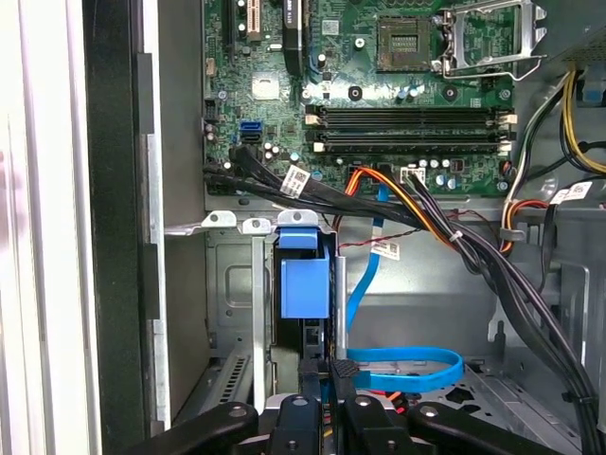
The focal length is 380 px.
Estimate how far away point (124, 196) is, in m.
0.147
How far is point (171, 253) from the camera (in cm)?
23.1
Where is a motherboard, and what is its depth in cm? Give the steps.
Location: (333, 85)
Edge pixels: (204, 98), (512, 98)
Size in the image = 512 - 204 = 308 px
Physical size: about 24.4 cm
Depth = focal length * physical size / size in the image = 380 * 24.4 / 308 = 30.1 cm
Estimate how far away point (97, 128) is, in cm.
14.6
